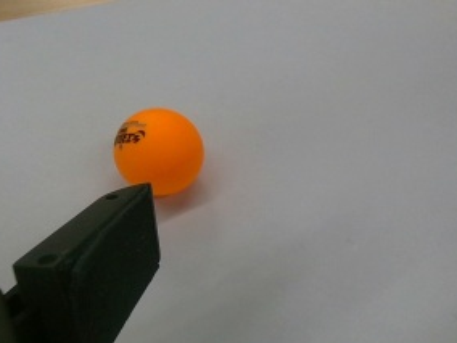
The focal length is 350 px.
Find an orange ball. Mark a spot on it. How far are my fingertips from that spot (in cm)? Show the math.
Where the fingertips would meet: pixel (312, 199), depth ≈ 11.2 cm
Orange ball: pixel (160, 144), depth ≈ 14.7 cm
Forward = object depth − fingertip depth = 14.7 − 11.2 = 3.5 cm
Right of the fingertips ≈ -6.1 cm
Down from the fingertips ≈ -2.3 cm
Total distance = √(forward² + right² + down²) = √(3.5² + (-6.1)² + (-2.3)²) = 7.4 cm
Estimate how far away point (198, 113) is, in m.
0.21
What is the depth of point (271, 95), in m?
0.23
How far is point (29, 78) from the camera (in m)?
0.21
